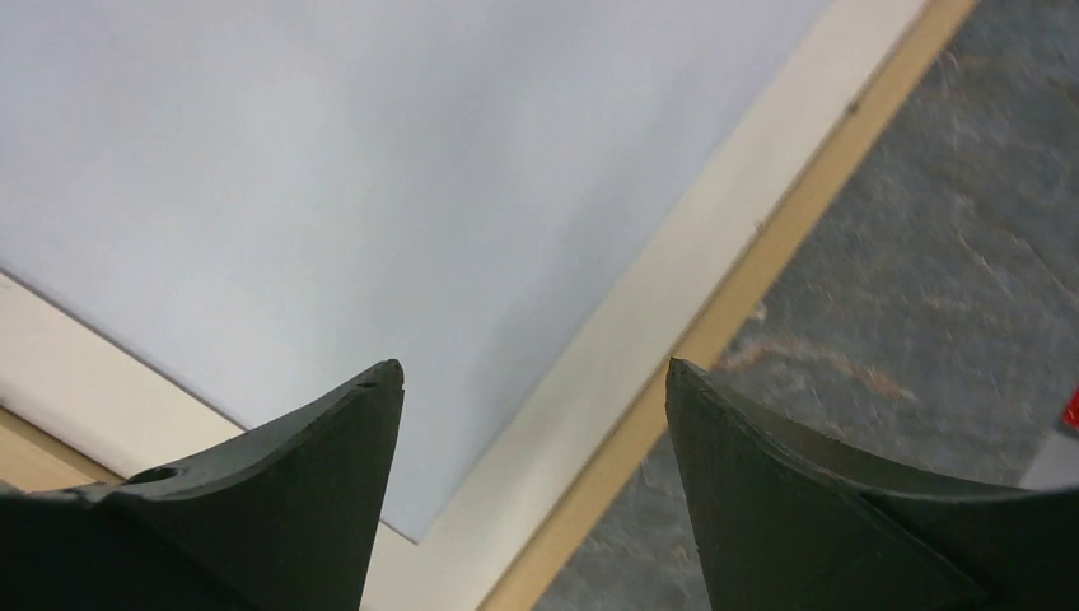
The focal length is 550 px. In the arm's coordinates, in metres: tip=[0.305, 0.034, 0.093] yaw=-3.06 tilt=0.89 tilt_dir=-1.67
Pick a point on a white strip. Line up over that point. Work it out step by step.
White strip: at (76, 387)
Spot straight below the gripper: (492, 344)
Offset right in the image ≈ -0.156 m
Offset up in the image ≈ -0.012 m
Image right, in the arm's axes = (cos(yaw), sin(yaw)) = (cos(-3.06), sin(-3.06)) = (-0.997, -0.082)
Image up, in the arm's axes = (-sin(yaw), cos(yaw)) = (0.082, -0.997)
Move = offset right × image right + offset up × image up = -0.156 × (-0.997, -0.082) + (-0.012) × (0.082, -0.997) = (0.155, 0.025) m
New position = tip + move = (0.305, 0.034) + (0.155, 0.025) = (0.460, 0.059) m
Length of the move = √(0.155² + 0.025²) = 0.157 m
Lined up to begin with (within 0.02 m)? 0.157 ≥ 0.02, so no
